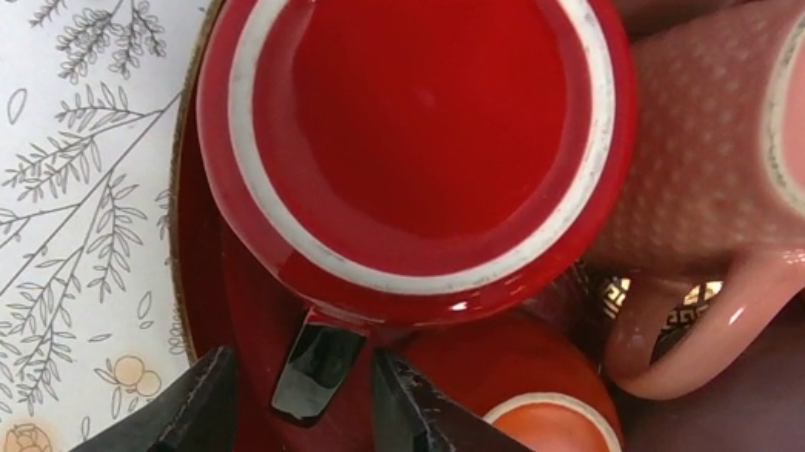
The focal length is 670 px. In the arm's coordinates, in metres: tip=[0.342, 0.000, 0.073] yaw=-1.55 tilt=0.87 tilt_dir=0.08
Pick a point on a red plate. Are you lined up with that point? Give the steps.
Red plate: pixel (240, 299)
Going straight down, the gripper lands at: (319, 336)
Gap right in the image ≈ -0.024 m
Gap up in the image ≈ 0.012 m
Image right, in the arm's axes = (cos(yaw), sin(yaw)) = (cos(-1.55), sin(-1.55)) = (0.021, -1.000)
Image up, in the arm's axes = (-sin(yaw), cos(yaw)) = (1.000, 0.021)
Move = gap right * image right + gap up * image up = -0.024 * (0.021, -1.000) + 0.012 * (1.000, 0.021) = (0.011, 0.024) m
Target = tip + move = (0.342, 0.000) + (0.011, 0.024) = (0.353, 0.024) m
Length of the move = sqrt(0.011^2 + 0.024^2) = 0.026 m
Lined up (within 0.02 m)? 0.026 >= 0.02, so no
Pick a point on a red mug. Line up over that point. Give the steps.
Red mug: pixel (414, 105)
Going straight down, the gripper lands at: (319, 336)
Gap right in the image ≈ 0.022 m
Gap up in the image ≈ 0.051 m
Image right, in the arm's axes = (cos(yaw), sin(yaw)) = (cos(-1.55), sin(-1.55)) = (0.021, -1.000)
Image up, in the arm's axes = (-sin(yaw), cos(yaw)) = (1.000, 0.021)
Move = gap right * image right + gap up * image up = 0.022 * (0.021, -1.000) + 0.051 * (1.000, 0.021) = (0.051, -0.021) m
Target = tip + move = (0.342, 0.000) + (0.051, -0.021) = (0.393, -0.021) m
Length of the move = sqrt(0.051^2 + (-0.021)^2) = 0.055 m
Lined up before moving (within 0.02 m)? 0.055 >= 0.02, so no
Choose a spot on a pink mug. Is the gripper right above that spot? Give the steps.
Pink mug: pixel (727, 136)
Going straight down, the gripper lands at: (319, 336)
Gap right in the image ≈ 0.081 m
Gap up in the image ≈ 0.045 m
Image right, in the arm's axes = (cos(yaw), sin(yaw)) = (cos(-1.55), sin(-1.55)) = (0.021, -1.000)
Image up, in the arm's axes = (-sin(yaw), cos(yaw)) = (1.000, 0.021)
Move = gap right * image right + gap up * image up = 0.081 * (0.021, -1.000) + 0.045 * (1.000, 0.021) = (0.047, -0.080) m
Target = tip + move = (0.342, 0.000) + (0.047, -0.080) = (0.389, -0.080) m
Length of the move = sqrt(0.047^2 + (-0.080)^2) = 0.093 m
Lined up (within 0.02 m)? 0.093 >= 0.02, so no
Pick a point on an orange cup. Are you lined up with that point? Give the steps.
Orange cup: pixel (508, 382)
Going straight down, the gripper lands at: (319, 336)
Gap right in the image ≈ 0.048 m
Gap up in the image ≈ -0.006 m
Image right, in the arm's axes = (cos(yaw), sin(yaw)) = (cos(-1.55), sin(-1.55)) = (0.021, -1.000)
Image up, in the arm's axes = (-sin(yaw), cos(yaw)) = (1.000, 0.021)
Move = gap right * image right + gap up * image up = 0.048 * (0.021, -1.000) + (-0.006) * (1.000, 0.021) = (-0.005, -0.048) m
Target = tip + move = (0.342, 0.000) + (-0.005, -0.048) = (0.337, -0.048) m
Length of the move = sqrt((-0.005)^2 + (-0.048)^2) = 0.048 m
Lined up (within 0.02 m)? 0.048 >= 0.02, so no
